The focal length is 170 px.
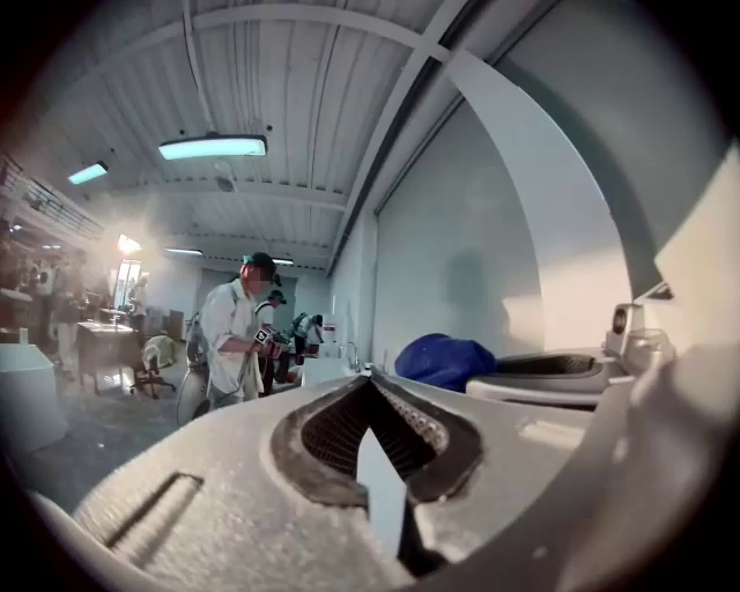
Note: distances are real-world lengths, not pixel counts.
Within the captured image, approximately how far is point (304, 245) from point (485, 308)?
3780 mm

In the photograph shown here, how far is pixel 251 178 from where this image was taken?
68.53 inches

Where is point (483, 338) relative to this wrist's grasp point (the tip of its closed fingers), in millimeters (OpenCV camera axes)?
(451, 132, 510)

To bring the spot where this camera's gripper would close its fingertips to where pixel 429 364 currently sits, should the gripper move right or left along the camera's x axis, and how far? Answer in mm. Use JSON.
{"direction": "right", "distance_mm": 41}

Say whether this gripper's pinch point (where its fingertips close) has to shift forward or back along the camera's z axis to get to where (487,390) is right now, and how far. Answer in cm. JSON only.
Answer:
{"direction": "back", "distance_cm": 1.9}

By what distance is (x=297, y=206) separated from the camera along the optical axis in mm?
2376

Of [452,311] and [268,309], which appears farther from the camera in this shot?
[268,309]

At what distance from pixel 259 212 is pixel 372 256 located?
2.083 meters

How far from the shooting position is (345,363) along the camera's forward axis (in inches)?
64.48

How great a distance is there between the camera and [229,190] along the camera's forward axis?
4.796 ft

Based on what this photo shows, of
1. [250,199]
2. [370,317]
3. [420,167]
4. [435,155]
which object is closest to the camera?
[435,155]

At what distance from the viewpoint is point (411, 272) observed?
122.5cm

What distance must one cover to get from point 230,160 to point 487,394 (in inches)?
104.16

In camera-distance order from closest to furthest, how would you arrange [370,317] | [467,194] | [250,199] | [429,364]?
[429,364] < [467,194] < [370,317] < [250,199]

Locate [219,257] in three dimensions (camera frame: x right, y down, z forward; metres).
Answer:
(-3.963, -0.921, 3.718)

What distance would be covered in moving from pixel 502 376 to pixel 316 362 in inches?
69.84

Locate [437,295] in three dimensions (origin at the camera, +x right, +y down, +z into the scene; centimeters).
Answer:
(37.6, 1.8, 93.1)

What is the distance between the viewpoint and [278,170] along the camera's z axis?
1.689 m

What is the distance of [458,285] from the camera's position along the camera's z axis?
79.1 cm

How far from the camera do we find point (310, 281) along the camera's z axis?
14.488 ft

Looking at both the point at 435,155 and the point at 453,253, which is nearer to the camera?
the point at 453,253

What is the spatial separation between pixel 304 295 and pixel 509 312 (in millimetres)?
4382

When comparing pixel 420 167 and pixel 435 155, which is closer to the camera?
pixel 435 155

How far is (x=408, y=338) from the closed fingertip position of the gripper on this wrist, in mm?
1090

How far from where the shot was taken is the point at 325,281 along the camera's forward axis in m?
4.524

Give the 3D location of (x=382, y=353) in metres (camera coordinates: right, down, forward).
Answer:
(0.109, 0.540, 1.490)

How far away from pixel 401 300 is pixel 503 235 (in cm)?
83.5
